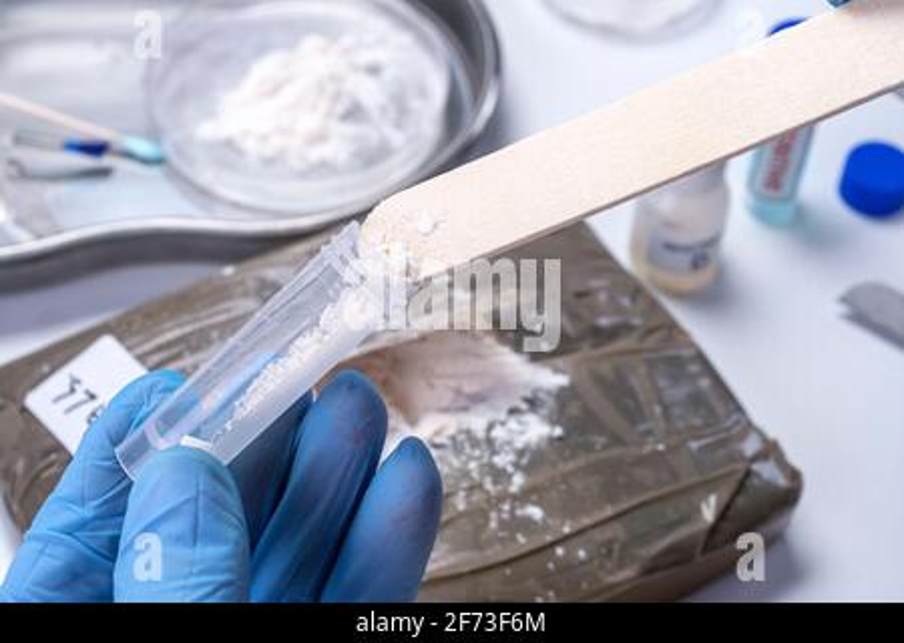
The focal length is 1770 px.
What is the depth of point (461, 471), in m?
0.559
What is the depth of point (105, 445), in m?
0.499
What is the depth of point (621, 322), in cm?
58.6
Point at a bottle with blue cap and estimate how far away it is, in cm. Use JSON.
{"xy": [780, 167], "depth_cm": 62.3}
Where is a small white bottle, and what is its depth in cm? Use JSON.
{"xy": [682, 232], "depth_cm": 59.9}
